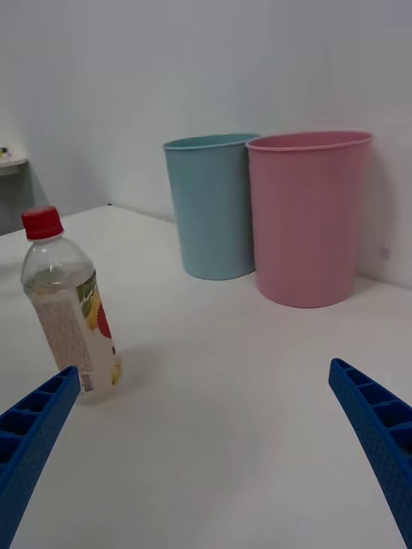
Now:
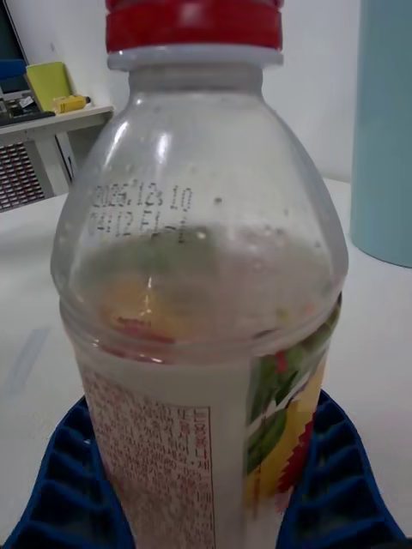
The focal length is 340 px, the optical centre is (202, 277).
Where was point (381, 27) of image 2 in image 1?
[170, 166]
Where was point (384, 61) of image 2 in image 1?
[174, 180]
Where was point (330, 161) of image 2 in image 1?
hidden
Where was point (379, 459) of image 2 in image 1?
[157, 354]
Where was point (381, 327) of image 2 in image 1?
[179, 307]
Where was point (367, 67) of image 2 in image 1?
[170, 180]
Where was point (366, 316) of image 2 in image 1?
[174, 303]
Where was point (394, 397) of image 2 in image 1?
[172, 334]
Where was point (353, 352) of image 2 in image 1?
[162, 319]
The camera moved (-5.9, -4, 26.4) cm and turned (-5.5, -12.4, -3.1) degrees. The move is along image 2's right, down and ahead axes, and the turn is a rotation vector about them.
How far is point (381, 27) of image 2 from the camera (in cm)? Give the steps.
Same point in image 1: (170, 166)
Lens distortion: small
With the camera's turn undone = (170, 166) rotated by (5.5, 12.4, 3.1) degrees = (251, 128)
Parallax in x = 251 - 381 = -130 px
Pixels from centre = 251 - 202 = 49 px
Depth = (focal length * move right - pixels from centre * move ahead) / parallax = (340 * (-5.9) - 49 * 26.4) / (-130) = (-2006 - 1293.6) / (-130) = -3299.6 / (-130) = 25.4 cm
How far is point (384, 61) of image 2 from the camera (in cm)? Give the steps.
Same point in image 1: (174, 180)
Lens distortion: too large to triangulate
Estimated depth ~ 25.3 cm
